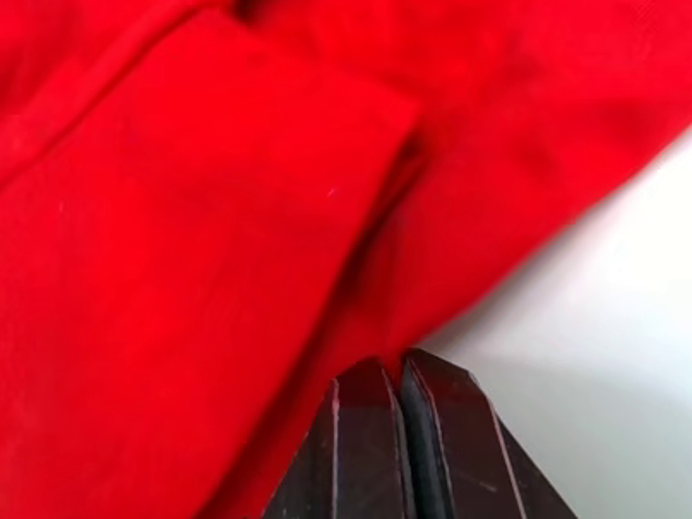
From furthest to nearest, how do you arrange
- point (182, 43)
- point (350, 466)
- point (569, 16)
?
point (182, 43) → point (569, 16) → point (350, 466)

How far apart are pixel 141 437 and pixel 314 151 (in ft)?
0.17

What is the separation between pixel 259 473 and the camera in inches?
3.83

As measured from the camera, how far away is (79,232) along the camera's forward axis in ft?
0.40

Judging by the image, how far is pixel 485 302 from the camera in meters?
0.09

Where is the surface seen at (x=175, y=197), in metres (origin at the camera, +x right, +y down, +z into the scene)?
(-0.028, -0.010, 0.113)

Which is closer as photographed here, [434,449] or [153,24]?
[434,449]

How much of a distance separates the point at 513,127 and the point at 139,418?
0.228 ft

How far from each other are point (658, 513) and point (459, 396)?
0.099 feet

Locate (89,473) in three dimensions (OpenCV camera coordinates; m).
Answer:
(-0.040, 0.033, 0.103)

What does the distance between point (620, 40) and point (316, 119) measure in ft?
0.14

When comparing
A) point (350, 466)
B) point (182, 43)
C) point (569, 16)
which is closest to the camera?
point (350, 466)

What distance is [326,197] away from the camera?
0.10 metres

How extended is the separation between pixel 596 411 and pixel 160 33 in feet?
0.33

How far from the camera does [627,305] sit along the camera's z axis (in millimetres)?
87

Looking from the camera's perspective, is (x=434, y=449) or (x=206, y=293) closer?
(x=434, y=449)

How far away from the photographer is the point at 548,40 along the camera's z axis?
9.1cm

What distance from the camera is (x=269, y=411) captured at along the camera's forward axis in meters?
0.09

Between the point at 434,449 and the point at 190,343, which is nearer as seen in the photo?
the point at 434,449

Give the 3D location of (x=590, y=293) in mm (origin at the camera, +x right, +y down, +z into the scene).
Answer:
(33, 5, 90)

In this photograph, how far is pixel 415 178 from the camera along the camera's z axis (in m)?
0.10

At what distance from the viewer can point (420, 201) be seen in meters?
0.09
